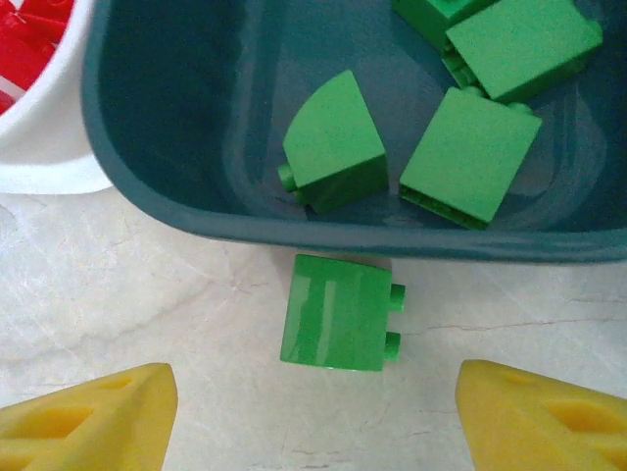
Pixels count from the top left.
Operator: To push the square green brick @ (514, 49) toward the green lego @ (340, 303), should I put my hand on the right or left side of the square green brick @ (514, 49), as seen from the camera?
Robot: Right
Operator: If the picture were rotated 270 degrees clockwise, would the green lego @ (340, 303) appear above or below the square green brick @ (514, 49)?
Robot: Below
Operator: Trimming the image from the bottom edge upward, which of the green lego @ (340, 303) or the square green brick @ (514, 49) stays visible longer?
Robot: The square green brick
